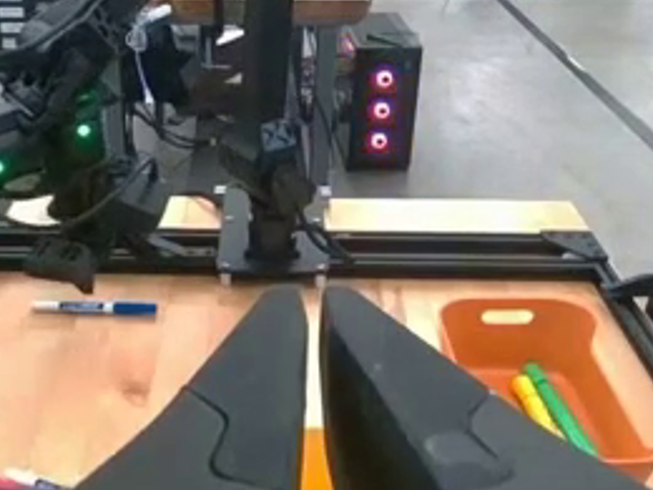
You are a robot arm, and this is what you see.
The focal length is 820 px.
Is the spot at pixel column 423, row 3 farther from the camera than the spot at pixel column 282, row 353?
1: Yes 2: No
1
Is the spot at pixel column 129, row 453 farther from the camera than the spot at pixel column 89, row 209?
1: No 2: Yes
1
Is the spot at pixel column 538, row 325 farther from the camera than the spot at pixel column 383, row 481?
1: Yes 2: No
1
